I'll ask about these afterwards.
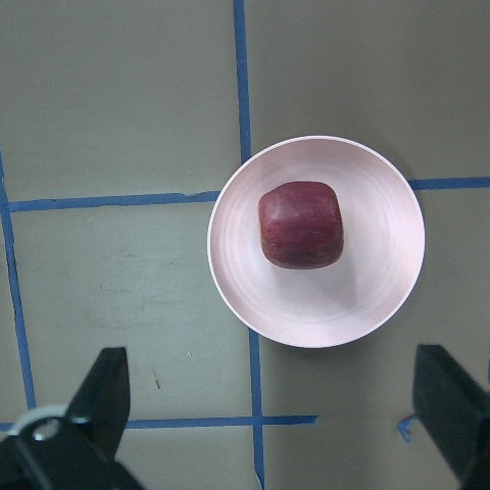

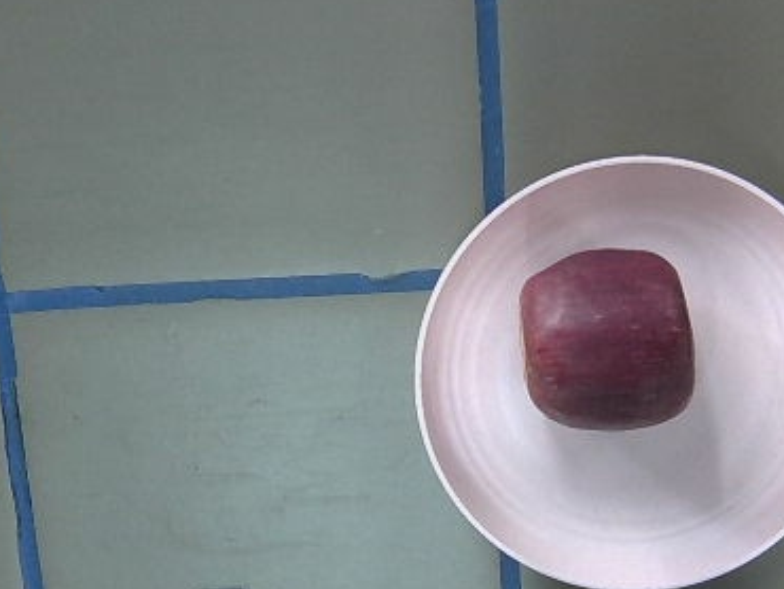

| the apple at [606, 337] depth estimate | 38.0 cm |
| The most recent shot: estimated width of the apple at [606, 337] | 6.5 cm |
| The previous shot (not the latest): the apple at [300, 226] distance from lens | 37.6 cm |
